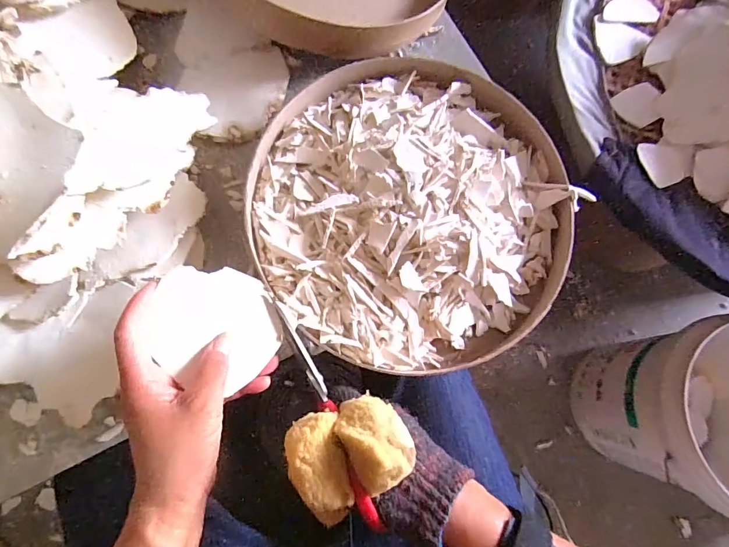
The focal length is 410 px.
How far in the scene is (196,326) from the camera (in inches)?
12.04

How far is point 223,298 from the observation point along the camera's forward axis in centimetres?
31.9

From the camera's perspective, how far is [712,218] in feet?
2.025

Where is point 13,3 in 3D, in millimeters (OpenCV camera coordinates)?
(-312, -241, 362)

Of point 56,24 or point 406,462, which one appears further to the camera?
point 56,24

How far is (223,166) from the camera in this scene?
427 mm

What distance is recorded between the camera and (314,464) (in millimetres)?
256

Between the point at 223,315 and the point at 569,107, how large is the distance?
62.9cm

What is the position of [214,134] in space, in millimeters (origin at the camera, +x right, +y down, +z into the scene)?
(-157, -146, 427)

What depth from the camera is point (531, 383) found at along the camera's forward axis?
0.900m

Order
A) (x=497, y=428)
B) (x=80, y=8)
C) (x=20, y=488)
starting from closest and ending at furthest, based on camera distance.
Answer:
(x=20, y=488) → (x=80, y=8) → (x=497, y=428)

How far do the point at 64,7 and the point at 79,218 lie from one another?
0.215m

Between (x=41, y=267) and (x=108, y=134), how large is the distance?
0.123 metres

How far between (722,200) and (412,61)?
53.5cm

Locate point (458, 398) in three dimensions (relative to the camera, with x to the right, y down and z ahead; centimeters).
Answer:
(9.6, 12.8, 41.5)

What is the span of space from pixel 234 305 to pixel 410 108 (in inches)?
10.25

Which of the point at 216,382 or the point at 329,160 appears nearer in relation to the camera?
the point at 216,382

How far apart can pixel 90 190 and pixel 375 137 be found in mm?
255

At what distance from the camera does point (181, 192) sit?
0.384 m

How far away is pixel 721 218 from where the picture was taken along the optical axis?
616 mm

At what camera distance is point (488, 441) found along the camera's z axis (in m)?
0.406

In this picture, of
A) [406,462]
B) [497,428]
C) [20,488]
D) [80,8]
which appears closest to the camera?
[406,462]
